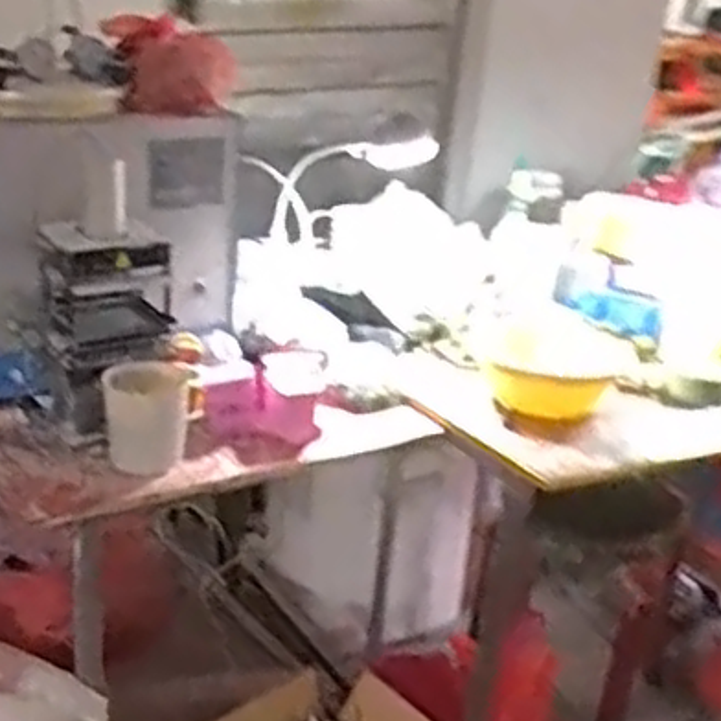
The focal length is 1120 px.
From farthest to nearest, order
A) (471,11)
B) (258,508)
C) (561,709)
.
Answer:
(471,11) → (258,508) → (561,709)

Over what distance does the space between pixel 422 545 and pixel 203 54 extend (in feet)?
3.546

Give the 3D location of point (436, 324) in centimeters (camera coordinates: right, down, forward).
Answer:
(11.9, -5.5, 182.1)

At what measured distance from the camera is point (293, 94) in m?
2.708

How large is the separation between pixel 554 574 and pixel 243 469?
1166 millimetres

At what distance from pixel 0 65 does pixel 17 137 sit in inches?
4.63

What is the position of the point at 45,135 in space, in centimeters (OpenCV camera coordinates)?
(-42.6, -30.4, 149.8)

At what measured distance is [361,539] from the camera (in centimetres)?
222.8

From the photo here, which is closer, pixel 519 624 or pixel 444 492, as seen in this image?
pixel 519 624

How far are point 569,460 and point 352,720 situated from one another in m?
0.535

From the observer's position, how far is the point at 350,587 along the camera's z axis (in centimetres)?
222.9

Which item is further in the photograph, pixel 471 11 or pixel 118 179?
pixel 471 11

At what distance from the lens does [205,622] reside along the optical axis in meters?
2.257

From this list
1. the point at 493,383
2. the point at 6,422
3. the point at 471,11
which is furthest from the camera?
the point at 471,11

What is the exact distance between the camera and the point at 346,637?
222.2 cm

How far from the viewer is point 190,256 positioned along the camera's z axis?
5.448ft

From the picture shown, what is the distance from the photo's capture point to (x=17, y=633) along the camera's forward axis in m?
2.138

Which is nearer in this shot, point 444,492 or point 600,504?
point 444,492

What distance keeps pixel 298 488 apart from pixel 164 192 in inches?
32.44

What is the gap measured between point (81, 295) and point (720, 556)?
1.700 m

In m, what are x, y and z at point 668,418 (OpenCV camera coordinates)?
(0.457, 0.090, 1.747)

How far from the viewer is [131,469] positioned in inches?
58.84

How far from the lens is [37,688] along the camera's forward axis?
4.776ft
